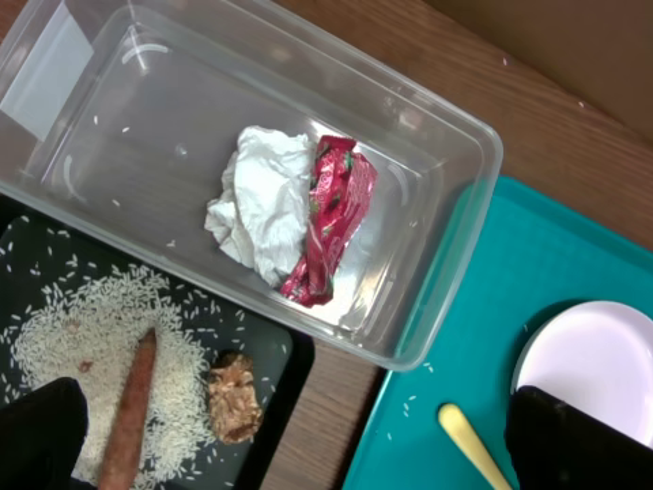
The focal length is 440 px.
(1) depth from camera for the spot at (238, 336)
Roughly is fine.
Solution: 0.37 meters
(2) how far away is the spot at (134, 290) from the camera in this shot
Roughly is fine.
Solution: 0.35 meters
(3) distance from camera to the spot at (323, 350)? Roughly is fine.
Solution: 0.38 meters
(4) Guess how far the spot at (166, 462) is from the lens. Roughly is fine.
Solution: 0.34 meters
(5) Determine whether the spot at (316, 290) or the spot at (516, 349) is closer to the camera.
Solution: the spot at (316, 290)
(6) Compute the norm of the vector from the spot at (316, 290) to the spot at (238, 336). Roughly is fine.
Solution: 0.08 meters
